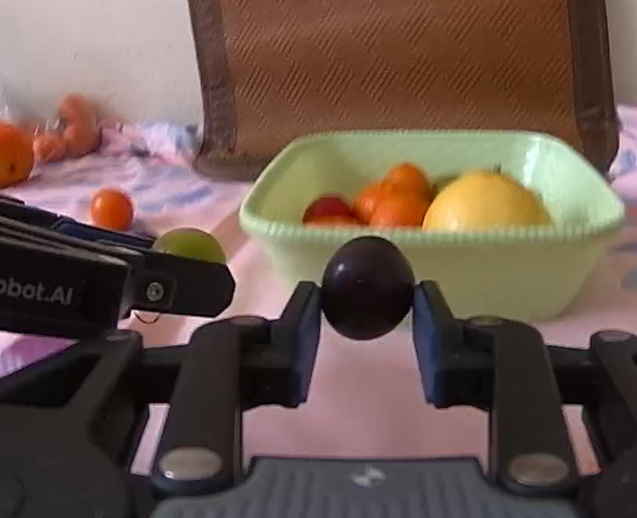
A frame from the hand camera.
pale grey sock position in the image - no pale grey sock visible
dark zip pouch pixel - not visible
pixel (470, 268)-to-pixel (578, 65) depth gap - 22 centimetres
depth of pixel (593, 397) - 9 centimetres
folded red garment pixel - no folded red garment in view
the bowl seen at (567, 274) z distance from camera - 24 centimetres
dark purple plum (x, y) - (368, 287)
